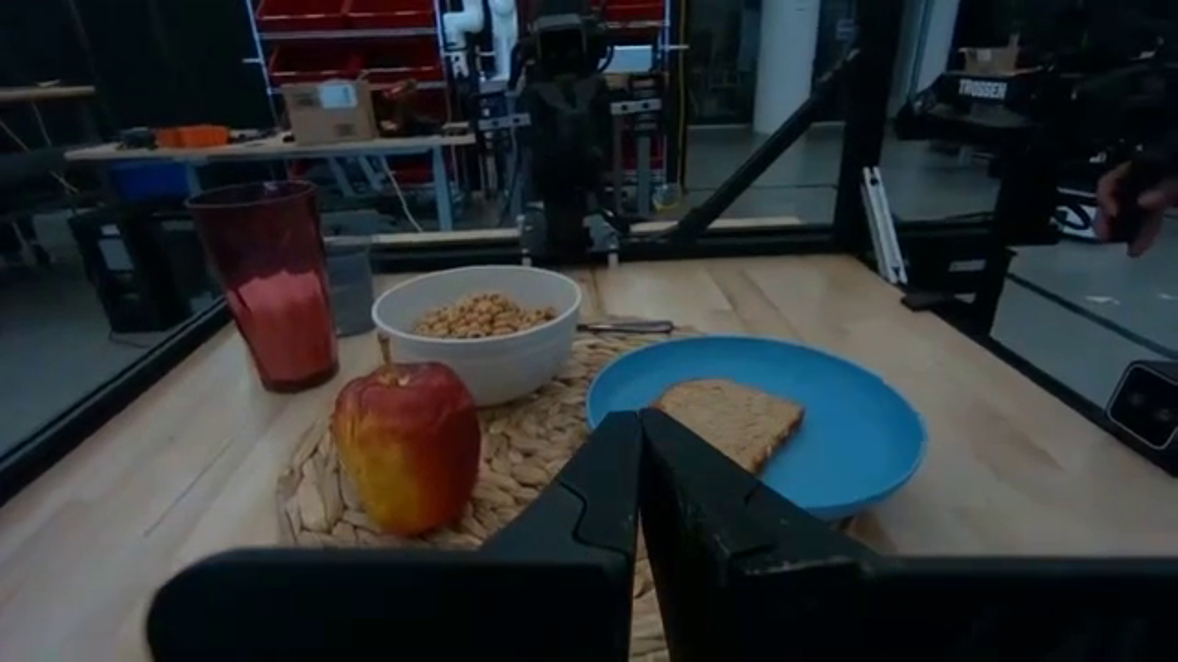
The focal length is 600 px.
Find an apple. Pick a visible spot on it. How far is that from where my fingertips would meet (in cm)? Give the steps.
Where the fingertips would meet: at (647, 441), depth ≈ 11.0 cm
Apple: at (407, 434), depth ≈ 28.4 cm
Forward = object depth − fingertip depth = 28.4 − 11.0 = 17.4 cm
Right of the fingertips ≈ -9.8 cm
Down from the fingertips ≈ 2.8 cm
Distance = √(forward² + right² + down²) = √(17.4² + (-9.8)² + 2.8²) = 20.2 cm
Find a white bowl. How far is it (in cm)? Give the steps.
Position in the image: (505, 365)
Edge pixels: (389, 336), (573, 336)
Apparent size = 573 − 389 = 184 px
Actual size ≈ 12.0 cm
Distance from the camera = focal length × actual size / apparent size = 600 × 12.0 / 184 = 39.1 cm
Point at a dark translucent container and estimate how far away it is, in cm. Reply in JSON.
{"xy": [254, 217], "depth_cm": 43.5}
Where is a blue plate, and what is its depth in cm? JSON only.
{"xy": [853, 456], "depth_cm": 35.8}
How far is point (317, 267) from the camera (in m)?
0.479
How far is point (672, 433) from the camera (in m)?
0.093
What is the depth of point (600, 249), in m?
0.751
